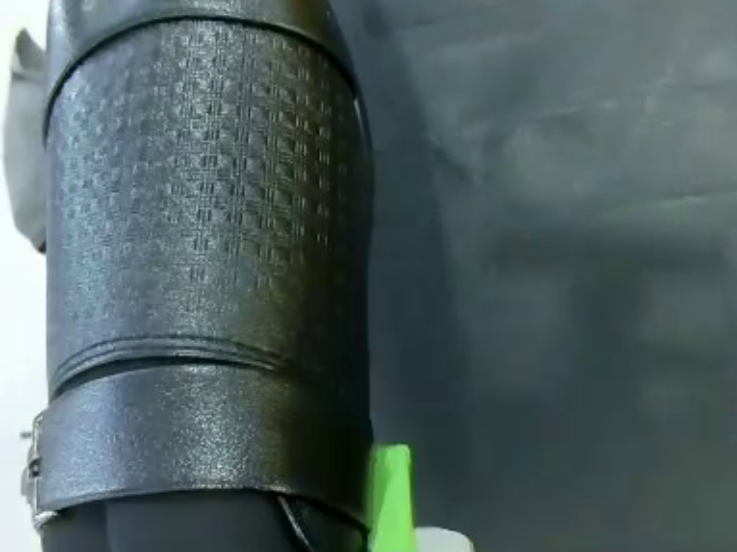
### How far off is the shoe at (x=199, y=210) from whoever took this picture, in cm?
12.4 centimeters.

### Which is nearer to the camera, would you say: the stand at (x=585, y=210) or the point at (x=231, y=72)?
The point at (x=231, y=72).

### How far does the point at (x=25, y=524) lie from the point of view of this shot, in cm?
164.1 centimeters.

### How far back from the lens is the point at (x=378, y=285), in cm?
25.3 centimeters.

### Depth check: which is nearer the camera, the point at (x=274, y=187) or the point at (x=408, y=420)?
The point at (x=274, y=187).

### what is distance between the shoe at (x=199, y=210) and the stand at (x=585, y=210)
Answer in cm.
14.2 centimeters.

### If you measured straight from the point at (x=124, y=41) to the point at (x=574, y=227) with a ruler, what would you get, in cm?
15.3 centimeters.

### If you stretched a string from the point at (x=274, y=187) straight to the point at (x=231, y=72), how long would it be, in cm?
2.5 centimeters.

